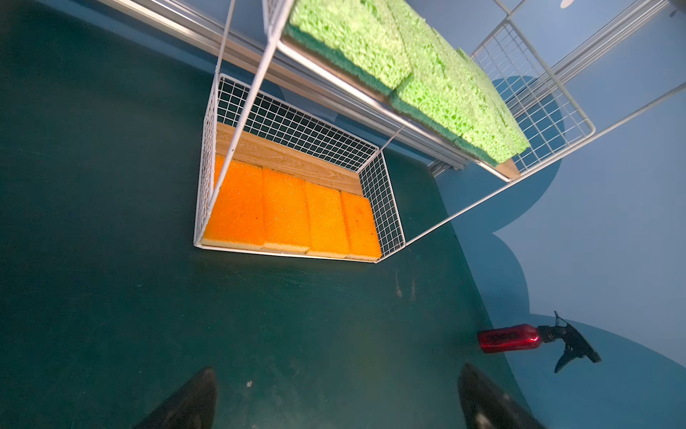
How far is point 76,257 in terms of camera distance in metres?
0.221

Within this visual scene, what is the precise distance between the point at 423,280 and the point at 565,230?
1.179 feet

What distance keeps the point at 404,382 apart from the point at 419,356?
0.059m

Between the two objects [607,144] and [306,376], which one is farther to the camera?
[607,144]

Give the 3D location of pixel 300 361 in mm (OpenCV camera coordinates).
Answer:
(-48, 147, 302)

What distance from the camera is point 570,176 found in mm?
549

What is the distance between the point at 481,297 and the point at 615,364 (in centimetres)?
26.1

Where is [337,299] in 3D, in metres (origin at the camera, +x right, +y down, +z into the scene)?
(-0.002, 0.092, 0.369)

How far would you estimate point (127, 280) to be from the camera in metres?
0.235

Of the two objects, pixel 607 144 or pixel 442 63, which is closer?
pixel 442 63

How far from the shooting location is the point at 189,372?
236 mm

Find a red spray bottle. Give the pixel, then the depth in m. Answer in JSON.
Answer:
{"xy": [508, 338], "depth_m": 0.513}

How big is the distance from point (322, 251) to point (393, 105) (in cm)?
23.4

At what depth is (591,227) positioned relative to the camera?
1.719 feet

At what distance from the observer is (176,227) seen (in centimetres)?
27.8

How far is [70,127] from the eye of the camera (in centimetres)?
25.6

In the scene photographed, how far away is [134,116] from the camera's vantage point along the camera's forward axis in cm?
29.8

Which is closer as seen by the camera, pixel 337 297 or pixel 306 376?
pixel 306 376
